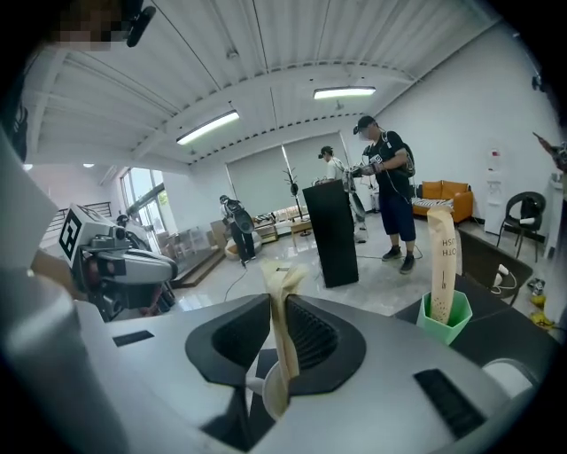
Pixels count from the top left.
Between point (210, 170) and point (274, 254), what's closest to the camera? Point (274, 254).
Between point (334, 131) and point (291, 114), what's closest to the camera? Point (291, 114).
Between point (361, 126) and point (351, 125), what's closest to the camera? Point (361, 126).
how far away is point (313, 138) from the camera in this shot 3.30 metres.
